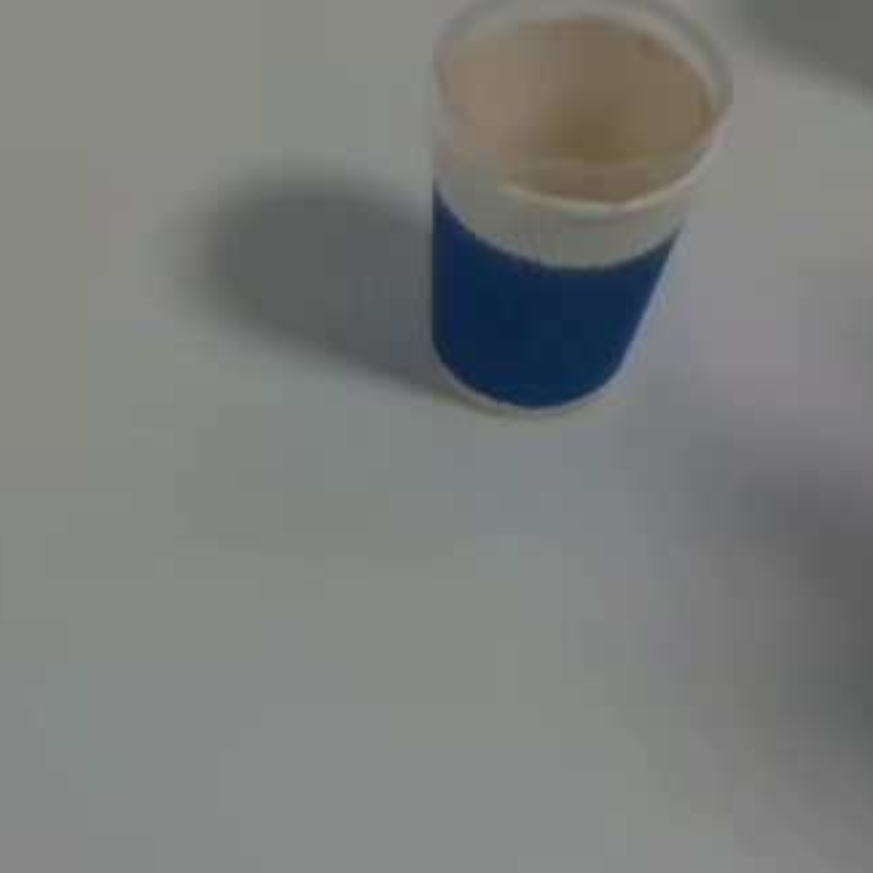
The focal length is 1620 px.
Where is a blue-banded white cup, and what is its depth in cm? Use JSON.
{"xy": [557, 229], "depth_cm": 35.4}
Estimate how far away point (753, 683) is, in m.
0.38
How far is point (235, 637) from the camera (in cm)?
38.2
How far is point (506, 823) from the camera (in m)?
0.35
